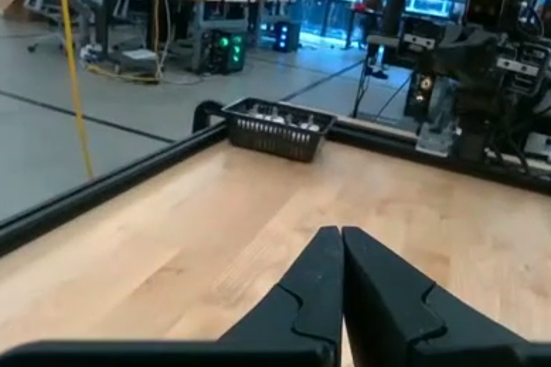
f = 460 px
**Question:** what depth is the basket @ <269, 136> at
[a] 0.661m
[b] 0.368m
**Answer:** [a]

